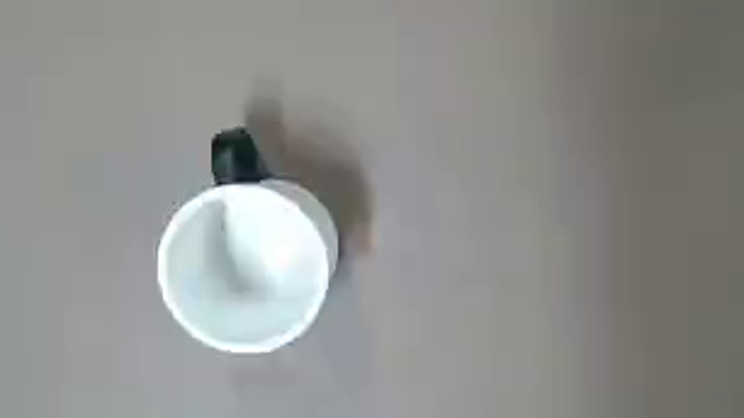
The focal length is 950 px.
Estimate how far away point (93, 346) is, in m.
0.617
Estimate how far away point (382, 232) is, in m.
0.609
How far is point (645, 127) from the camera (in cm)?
60.1
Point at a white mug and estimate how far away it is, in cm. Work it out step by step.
Pixel: (246, 253)
Edge pixels: (204, 340), (289, 182)
Apparent span = √((289 - 204)² + (340 - 182)²) = 179 px
Actual span ≈ 10.6 cm
Depth = focal length × actual span / apparent span = 950 × 10.6 / 179 = 56.3 cm
